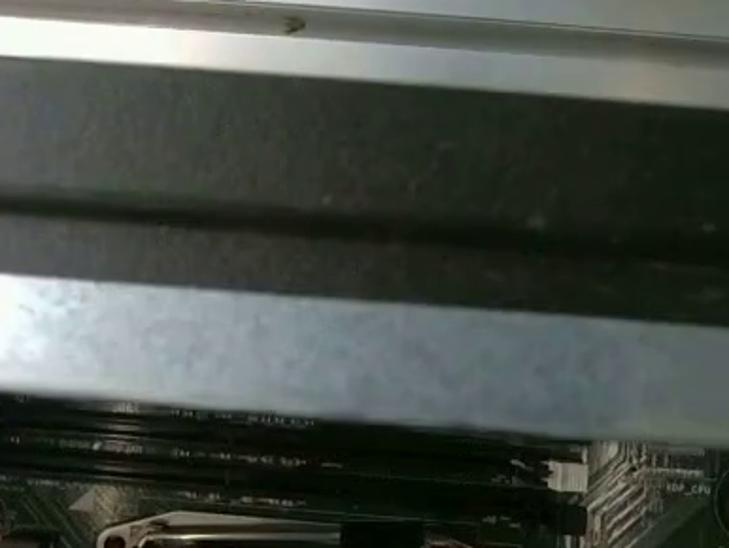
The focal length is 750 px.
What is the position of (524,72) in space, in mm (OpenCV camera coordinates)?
(47, -59, 222)

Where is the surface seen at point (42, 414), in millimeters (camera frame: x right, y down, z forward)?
(-81, 35, 184)

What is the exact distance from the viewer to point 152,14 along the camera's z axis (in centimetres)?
22.0

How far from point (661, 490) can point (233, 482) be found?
4.21 inches

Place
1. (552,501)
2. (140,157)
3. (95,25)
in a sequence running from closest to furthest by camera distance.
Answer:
(140,157), (552,501), (95,25)

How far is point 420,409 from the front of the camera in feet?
0.136

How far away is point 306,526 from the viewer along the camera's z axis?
0.607 feet

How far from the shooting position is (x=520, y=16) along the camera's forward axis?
0.222 m

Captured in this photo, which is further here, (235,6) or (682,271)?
(235,6)

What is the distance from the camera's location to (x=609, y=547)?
0.619 ft

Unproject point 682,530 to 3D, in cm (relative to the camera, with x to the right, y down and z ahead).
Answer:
(7.9, 6.4, 19.0)

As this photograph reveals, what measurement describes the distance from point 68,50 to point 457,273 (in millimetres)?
208

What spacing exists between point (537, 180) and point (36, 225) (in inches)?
1.10

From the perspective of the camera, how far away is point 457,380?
4.2cm

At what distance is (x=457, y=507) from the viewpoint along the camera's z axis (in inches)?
7.38

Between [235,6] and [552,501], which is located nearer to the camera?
[552,501]

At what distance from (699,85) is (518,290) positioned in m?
0.210

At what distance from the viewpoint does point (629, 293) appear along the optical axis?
0.042 m

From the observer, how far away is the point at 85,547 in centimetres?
18.4

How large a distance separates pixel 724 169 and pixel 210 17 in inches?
8.00

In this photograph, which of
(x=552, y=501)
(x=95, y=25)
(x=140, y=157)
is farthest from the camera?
(x=95, y=25)

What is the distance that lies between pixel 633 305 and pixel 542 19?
7.81 inches

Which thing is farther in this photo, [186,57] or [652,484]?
[186,57]
